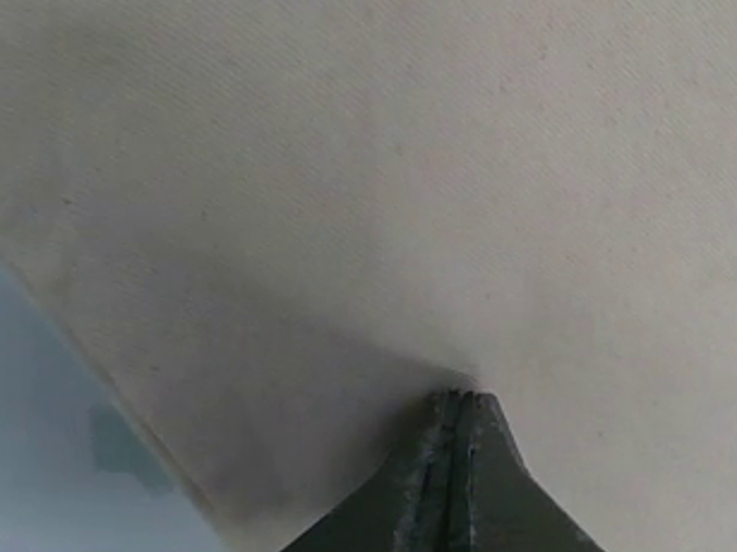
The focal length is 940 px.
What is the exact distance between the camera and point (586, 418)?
0.161 metres

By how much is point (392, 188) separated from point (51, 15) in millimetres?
47

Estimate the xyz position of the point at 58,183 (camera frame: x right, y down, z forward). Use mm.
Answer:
(-38, -12, 122)

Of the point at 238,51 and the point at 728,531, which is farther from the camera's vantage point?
the point at 728,531

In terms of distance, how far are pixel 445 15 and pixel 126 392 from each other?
0.068 m

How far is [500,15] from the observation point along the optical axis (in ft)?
0.406

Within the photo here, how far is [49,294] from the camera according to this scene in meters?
0.129

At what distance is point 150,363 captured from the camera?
0.137 metres

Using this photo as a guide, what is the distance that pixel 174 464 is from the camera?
5.71 inches

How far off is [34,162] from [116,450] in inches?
1.76

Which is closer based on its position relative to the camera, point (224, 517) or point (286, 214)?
point (286, 214)

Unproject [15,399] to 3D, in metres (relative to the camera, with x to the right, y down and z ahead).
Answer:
(-0.047, 0.017, 0.135)

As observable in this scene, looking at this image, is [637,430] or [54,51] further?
[637,430]

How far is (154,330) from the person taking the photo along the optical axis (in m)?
0.134

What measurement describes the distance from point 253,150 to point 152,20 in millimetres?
20

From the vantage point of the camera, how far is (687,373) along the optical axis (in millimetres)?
162

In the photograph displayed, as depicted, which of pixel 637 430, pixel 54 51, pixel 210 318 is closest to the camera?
pixel 54 51

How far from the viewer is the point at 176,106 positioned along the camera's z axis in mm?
121

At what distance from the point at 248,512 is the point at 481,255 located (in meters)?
0.055

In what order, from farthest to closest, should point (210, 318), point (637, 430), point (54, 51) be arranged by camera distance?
point (637, 430) → point (210, 318) → point (54, 51)

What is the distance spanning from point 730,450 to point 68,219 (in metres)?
0.125

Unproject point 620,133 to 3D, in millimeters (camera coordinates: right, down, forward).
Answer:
(38, -21, 136)

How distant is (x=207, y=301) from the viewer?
13.4 cm
